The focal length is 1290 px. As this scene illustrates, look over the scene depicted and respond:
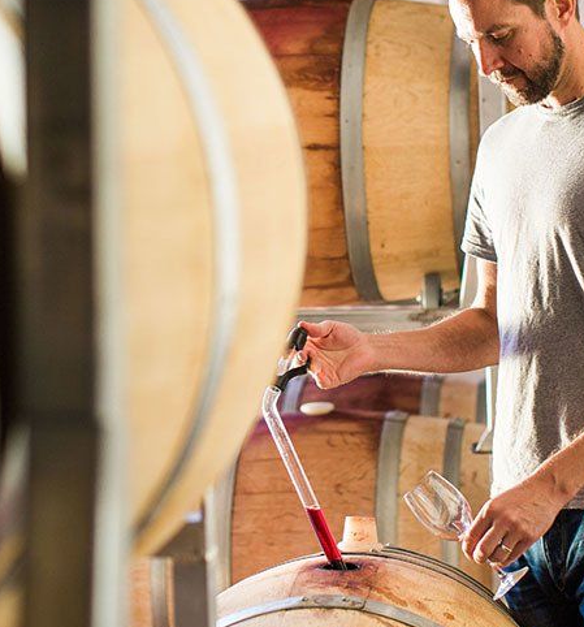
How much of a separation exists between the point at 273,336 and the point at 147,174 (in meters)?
0.22

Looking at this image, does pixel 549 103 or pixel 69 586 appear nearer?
pixel 69 586

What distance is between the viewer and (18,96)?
0.63 m

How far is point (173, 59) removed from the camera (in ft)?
2.44

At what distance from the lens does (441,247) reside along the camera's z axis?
10.2ft

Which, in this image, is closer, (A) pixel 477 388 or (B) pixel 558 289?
(B) pixel 558 289

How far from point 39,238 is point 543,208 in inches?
76.8

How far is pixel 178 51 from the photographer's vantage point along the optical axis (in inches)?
29.4

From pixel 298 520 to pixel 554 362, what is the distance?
83cm

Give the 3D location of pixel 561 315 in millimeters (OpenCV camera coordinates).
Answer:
(498, 3, 2400)

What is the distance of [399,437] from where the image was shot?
3.06 metres

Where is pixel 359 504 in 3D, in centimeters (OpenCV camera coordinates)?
(16, 44, 300)

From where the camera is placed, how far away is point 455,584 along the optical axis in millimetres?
2150

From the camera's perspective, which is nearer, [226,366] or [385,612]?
[226,366]

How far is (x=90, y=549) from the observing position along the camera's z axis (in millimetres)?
578

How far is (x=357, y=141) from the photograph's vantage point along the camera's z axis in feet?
9.78

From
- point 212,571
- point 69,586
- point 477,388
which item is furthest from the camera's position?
point 477,388

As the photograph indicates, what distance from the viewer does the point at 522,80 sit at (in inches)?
96.1

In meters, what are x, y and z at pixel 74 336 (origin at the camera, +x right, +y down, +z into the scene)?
(-0.10, 0.01, 0.58)

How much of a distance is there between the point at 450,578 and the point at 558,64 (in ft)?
3.19

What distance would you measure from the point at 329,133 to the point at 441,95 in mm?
276

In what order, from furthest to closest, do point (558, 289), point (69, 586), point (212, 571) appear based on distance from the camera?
point (558, 289) > point (212, 571) > point (69, 586)

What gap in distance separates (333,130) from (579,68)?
28.5 inches
